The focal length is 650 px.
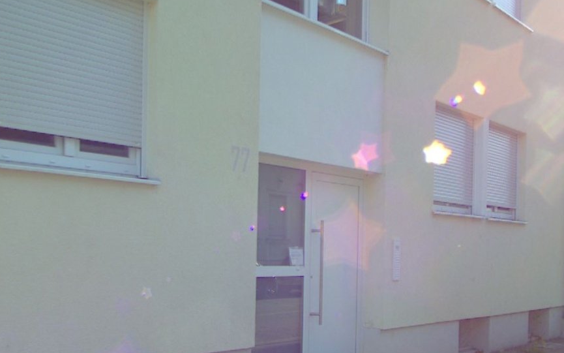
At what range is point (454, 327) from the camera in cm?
835

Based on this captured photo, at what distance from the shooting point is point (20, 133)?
4147mm

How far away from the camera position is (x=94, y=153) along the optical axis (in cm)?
446

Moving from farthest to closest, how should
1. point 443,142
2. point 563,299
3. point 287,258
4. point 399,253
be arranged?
point 563,299, point 443,142, point 399,253, point 287,258

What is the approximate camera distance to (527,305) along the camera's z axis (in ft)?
33.3

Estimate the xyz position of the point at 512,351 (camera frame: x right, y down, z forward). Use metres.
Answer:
(3.16, 2.35, 9.30)

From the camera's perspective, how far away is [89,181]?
423cm

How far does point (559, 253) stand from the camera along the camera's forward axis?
1123 centimetres

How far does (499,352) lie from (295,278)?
4.21m

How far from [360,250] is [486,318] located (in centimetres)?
312

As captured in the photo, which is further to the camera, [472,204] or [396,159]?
[472,204]

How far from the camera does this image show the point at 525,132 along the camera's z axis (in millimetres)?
10392

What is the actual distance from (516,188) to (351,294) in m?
4.29

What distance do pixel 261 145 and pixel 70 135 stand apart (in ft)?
6.29

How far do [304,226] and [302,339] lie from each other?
1069mm

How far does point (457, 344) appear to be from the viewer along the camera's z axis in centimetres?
841

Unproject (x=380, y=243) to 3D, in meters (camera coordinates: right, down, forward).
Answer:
(1.05, 0.71, 7.19)

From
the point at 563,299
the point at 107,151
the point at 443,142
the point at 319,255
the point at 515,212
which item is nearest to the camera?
the point at 107,151

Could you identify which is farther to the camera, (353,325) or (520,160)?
(520,160)

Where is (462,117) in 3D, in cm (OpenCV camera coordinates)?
(228, -69, 889)

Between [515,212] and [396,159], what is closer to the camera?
[396,159]

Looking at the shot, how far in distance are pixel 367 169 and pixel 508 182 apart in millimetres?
3620

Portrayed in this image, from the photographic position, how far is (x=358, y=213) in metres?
7.19
